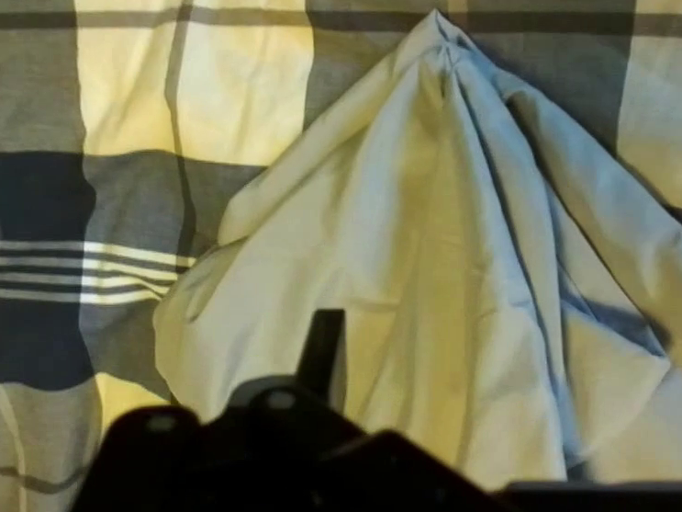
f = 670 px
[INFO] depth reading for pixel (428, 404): 13 inches.
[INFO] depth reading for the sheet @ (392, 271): 13 inches.
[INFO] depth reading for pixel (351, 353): 14 inches.
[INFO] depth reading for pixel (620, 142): 11 inches.
